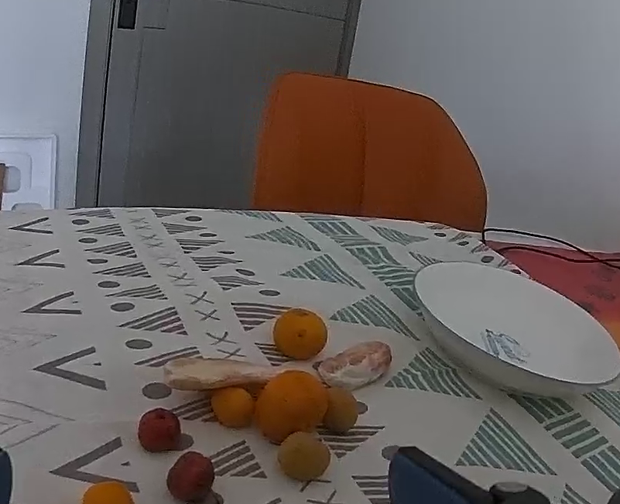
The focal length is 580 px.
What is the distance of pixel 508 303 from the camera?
21.72 inches

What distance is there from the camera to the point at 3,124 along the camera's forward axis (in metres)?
1.53

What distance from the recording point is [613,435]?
1.339 ft

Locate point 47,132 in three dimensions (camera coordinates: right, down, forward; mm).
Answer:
(-782, -382, 1605)

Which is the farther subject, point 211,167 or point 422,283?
point 211,167

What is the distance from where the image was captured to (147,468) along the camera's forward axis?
280mm

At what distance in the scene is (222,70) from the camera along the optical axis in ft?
5.82

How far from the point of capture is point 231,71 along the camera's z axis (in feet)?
5.87

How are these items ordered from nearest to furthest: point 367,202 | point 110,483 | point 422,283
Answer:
point 110,483 → point 422,283 → point 367,202

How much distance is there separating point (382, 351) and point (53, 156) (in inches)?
59.53

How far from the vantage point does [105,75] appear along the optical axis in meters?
1.62

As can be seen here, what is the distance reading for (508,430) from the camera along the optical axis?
1.263 ft

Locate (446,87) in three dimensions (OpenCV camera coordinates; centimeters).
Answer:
(38.6, -45.3, 152.5)

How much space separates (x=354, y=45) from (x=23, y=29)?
1.08 meters

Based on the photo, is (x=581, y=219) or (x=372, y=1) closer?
(x=581, y=219)

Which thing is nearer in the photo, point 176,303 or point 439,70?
point 176,303

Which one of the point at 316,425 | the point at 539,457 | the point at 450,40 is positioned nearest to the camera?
the point at 316,425

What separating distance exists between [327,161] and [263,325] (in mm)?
565

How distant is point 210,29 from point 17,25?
1.948ft

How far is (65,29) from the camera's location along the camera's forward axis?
1.51 meters

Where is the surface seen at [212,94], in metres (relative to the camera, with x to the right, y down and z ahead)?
(-0.298, -0.511, 1.790)

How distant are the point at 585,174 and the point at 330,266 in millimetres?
821

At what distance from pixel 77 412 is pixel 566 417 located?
36.4cm
